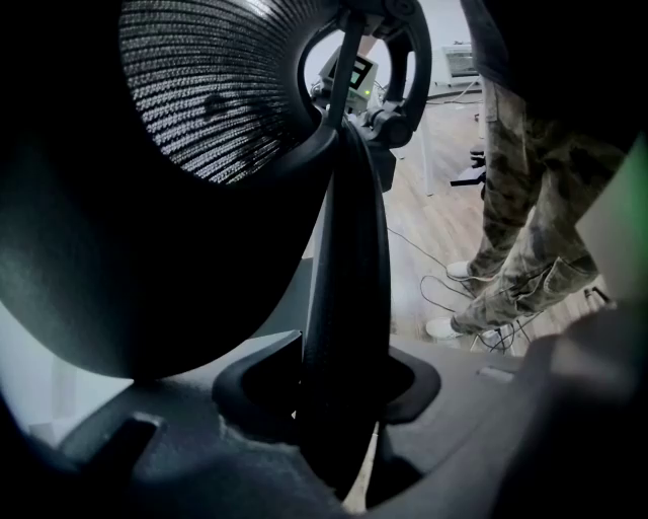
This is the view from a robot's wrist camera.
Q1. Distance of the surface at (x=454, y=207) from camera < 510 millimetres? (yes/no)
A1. no

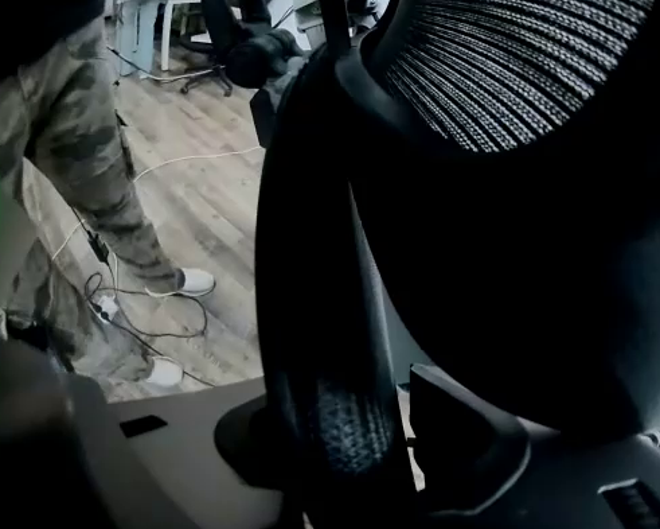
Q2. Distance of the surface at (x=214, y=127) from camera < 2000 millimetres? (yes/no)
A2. yes

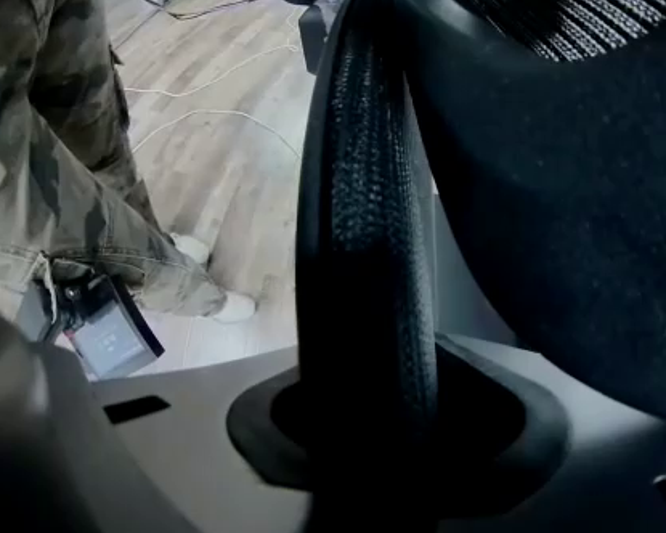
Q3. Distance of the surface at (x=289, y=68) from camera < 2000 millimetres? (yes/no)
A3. yes

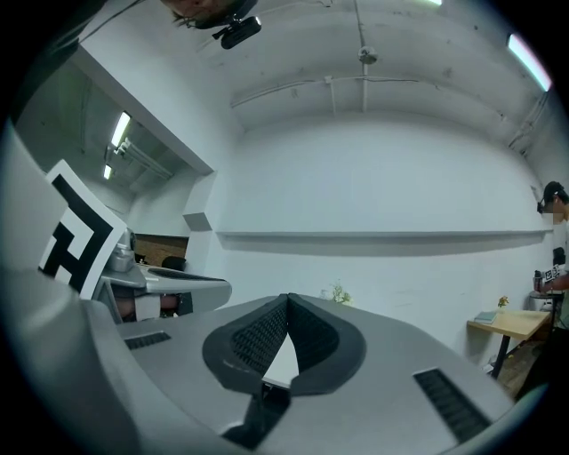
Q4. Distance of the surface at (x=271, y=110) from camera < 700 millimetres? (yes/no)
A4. no

